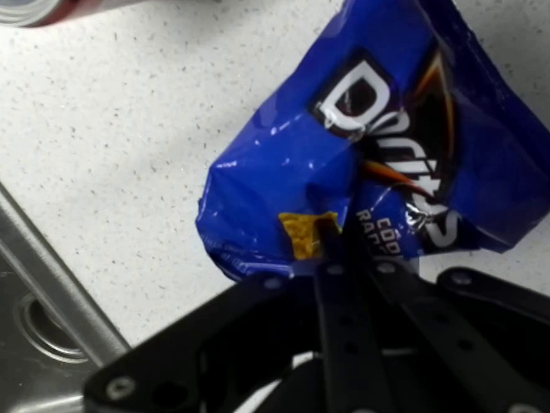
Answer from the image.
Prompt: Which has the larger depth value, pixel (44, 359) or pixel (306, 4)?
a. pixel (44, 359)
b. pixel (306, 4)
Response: a

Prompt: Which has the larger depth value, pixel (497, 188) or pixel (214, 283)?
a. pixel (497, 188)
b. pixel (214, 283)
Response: b

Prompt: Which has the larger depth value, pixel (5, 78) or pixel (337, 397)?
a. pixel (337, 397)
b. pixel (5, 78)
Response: b

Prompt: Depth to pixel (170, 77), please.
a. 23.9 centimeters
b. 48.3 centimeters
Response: a

